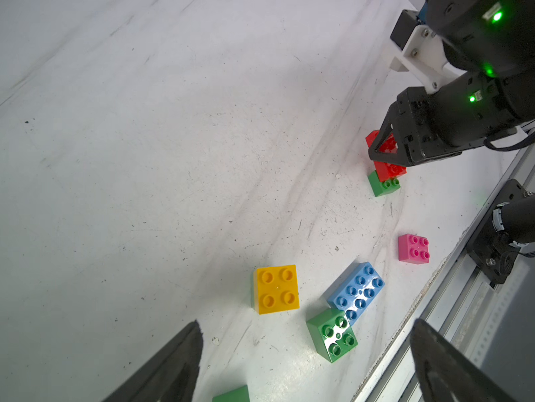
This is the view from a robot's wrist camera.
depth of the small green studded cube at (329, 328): 21.1 centimetres.
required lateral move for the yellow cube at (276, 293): Left.
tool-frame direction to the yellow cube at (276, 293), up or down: Down.
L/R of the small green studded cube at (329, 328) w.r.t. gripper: Right.
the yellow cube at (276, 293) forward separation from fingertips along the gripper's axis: 6.1 centimetres.
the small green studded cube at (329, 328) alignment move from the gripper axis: 3.1 centimetres right, 10.6 centimetres down.
